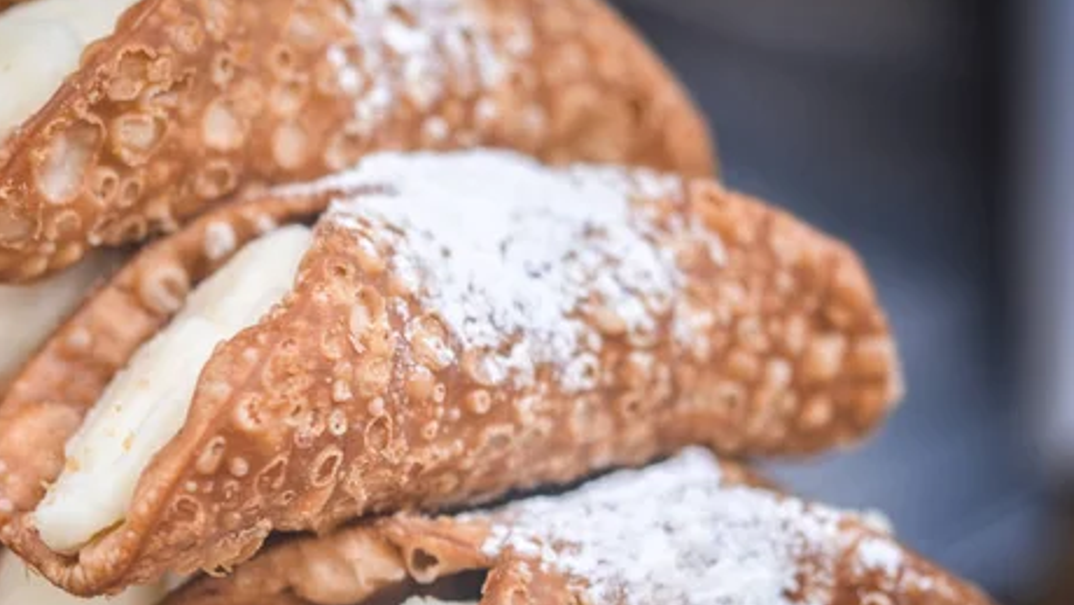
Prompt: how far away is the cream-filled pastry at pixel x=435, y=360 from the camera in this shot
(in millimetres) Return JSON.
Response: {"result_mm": 266}

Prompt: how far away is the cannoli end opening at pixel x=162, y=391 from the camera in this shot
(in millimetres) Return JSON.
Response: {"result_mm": 258}

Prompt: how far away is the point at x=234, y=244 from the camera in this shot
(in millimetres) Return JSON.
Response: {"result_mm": 274}

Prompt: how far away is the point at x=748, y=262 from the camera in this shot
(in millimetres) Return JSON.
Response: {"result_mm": 311}

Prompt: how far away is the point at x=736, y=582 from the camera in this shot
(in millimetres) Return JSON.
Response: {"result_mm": 282}

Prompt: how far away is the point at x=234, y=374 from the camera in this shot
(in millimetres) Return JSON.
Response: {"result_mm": 247}

